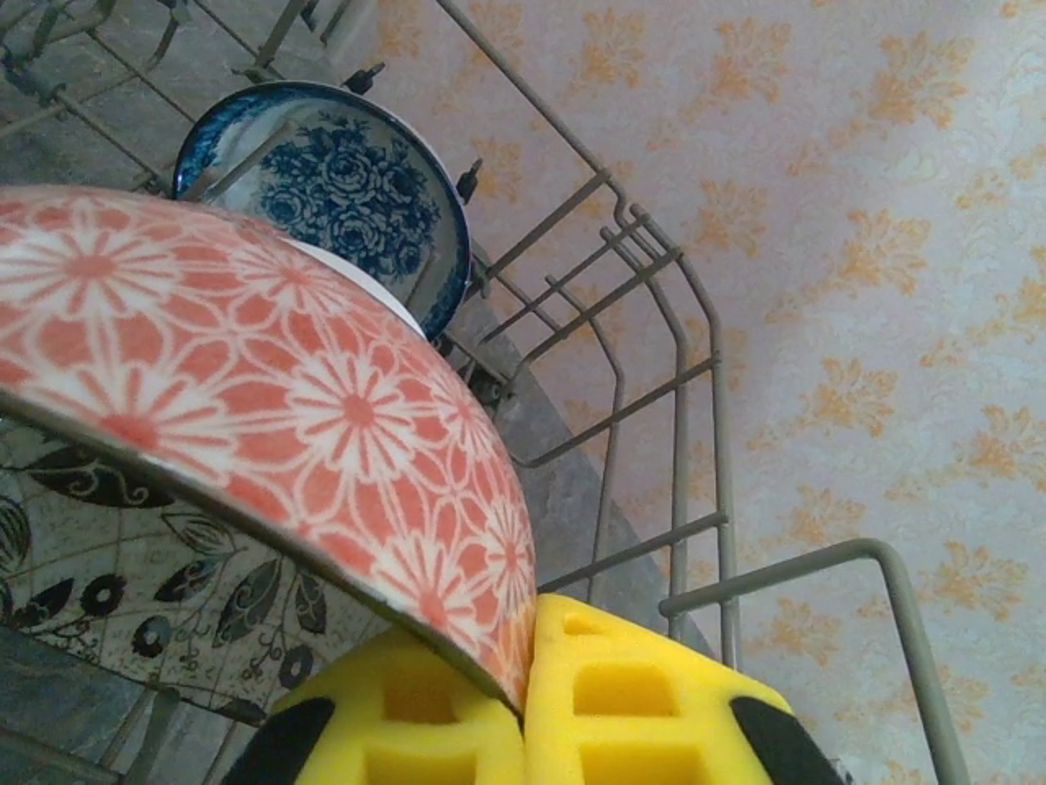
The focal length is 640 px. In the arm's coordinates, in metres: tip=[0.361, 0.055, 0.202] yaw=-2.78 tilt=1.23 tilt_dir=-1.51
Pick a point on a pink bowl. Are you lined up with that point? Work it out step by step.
Pink bowl: at (247, 376)
Where the gripper would land, going straight down: (159, 771)
Gap right in the picture: about -0.053 m, after correcting for the viewing angle (in raw pixels, the point is right of the landing spot)
Gap up in the picture: about 0.004 m
Picture right, in the arm's axes = (cos(yaw), sin(yaw)) = (cos(-2.78), sin(-2.78)) = (-0.935, -0.354)
Picture up, in the arm's axes = (-sin(yaw), cos(yaw)) = (0.354, -0.935)
Move = gap right * picture right + gap up * picture up = -0.053 * (-0.935, -0.354) + 0.004 * (0.354, -0.935) = (0.051, 0.015) m
Goal = tip + move = (0.361, 0.055) + (0.051, 0.015) = (0.412, 0.070) m
Distance to move = sqrt(0.051^2 + 0.015^2) = 0.053 m
Lined up (within 0.02 m)? 0.053 >= 0.02, so no
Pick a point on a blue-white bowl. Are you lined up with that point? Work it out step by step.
Blue-white bowl: at (335, 197)
Where the gripper would land, going straight down: (159, 771)
Gap right in the picture: about -0.018 m, after correcting for the viewing angle (in raw pixels, the point is right of the landing spot)
Gap up in the picture: about 0.214 m
Picture right, in the arm's axes = (cos(yaw), sin(yaw)) = (cos(-2.78), sin(-2.78)) = (-0.935, -0.354)
Picture up, in the arm's axes = (-sin(yaw), cos(yaw)) = (0.354, -0.935)
Move = gap right * picture right + gap up * picture up = -0.018 * (-0.935, -0.354) + 0.214 * (0.354, -0.935) = (0.093, -0.194) m
Goal = tip + move = (0.361, 0.055) + (0.093, -0.194) = (0.454, -0.139) m
Distance to move = sqrt(0.093^2 + (-0.194)^2) = 0.215 m
Lined up (within 0.02 m)? 0.215 >= 0.02, so no
